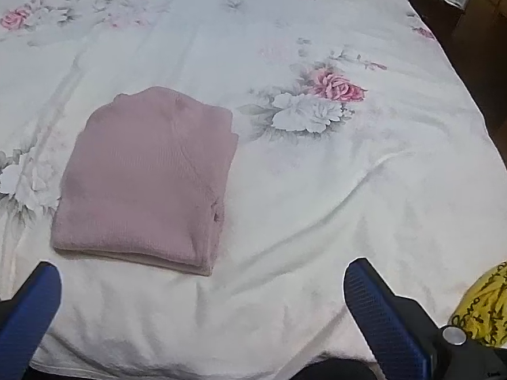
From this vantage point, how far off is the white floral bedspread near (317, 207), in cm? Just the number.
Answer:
49.3
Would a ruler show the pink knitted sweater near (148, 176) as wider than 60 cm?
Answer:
No
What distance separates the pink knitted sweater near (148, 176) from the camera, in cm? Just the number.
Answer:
46.0
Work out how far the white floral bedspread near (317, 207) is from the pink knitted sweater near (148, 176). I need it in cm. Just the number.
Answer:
24.6
